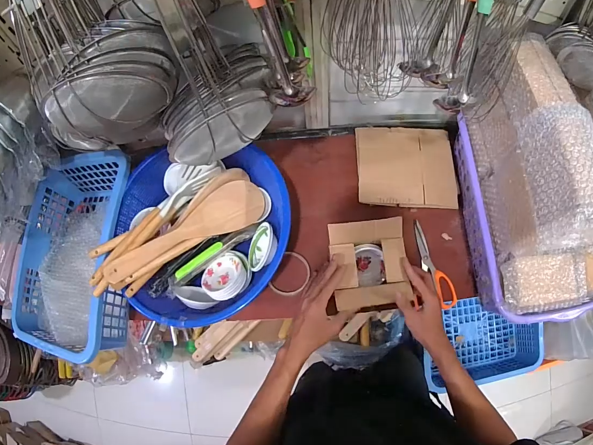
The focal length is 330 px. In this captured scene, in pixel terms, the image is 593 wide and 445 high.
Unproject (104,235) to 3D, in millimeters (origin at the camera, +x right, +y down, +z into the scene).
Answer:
(-361, 23, 546)

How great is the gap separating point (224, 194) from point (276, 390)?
34.6 cm

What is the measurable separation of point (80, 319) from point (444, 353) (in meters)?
0.68

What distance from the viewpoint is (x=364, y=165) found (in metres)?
0.65

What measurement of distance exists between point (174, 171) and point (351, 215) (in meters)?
0.37

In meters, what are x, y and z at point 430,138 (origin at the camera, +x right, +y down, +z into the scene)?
(0.284, -0.182, 0.658)

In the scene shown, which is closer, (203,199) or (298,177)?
(203,199)

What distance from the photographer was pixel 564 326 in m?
0.79

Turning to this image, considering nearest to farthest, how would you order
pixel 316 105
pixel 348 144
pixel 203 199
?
1. pixel 203 199
2. pixel 316 105
3. pixel 348 144

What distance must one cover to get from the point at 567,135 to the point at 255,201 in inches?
20.93

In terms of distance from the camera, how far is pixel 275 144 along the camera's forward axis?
29.12 inches

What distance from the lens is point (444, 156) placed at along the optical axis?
0.64 m

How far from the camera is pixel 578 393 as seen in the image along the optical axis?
1520 mm

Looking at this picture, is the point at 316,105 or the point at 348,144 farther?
the point at 348,144

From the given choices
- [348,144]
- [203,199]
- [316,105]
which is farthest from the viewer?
[348,144]

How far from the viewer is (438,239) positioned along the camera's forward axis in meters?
0.63

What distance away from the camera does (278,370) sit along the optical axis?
1.583 ft

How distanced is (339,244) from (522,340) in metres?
0.85

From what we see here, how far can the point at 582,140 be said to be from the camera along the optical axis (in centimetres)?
29.1

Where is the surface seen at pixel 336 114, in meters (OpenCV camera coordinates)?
(0.091, -0.254, 0.754)

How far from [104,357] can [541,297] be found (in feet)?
3.77

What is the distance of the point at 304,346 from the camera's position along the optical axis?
49.4cm
